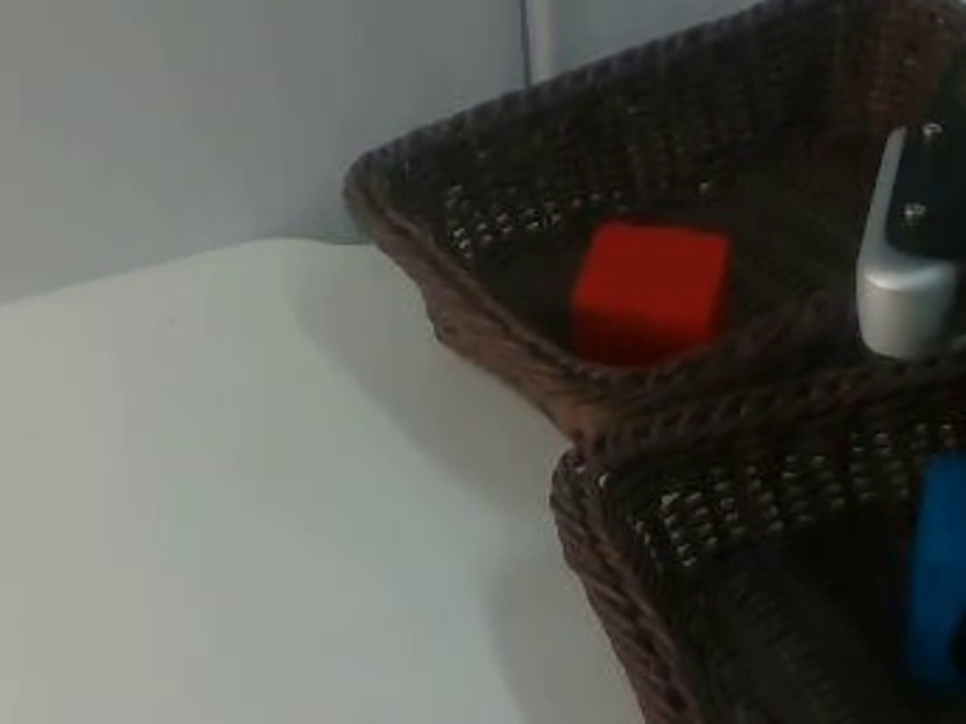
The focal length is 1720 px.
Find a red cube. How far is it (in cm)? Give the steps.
Position in the image: (651, 283)
Opposite edges: (576, 291), (725, 301)
Size in pixels = sqrt((725 - 576)^2 + (301 - 291)^2) = 149 px
Physical size: about 5.2 cm
Depth = focal length * physical size / size in pixels = 1720 * 5.2 / 149 = 60.0 cm
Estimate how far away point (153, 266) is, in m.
0.75
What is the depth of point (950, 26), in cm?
74.8
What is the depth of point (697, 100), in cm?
74.2
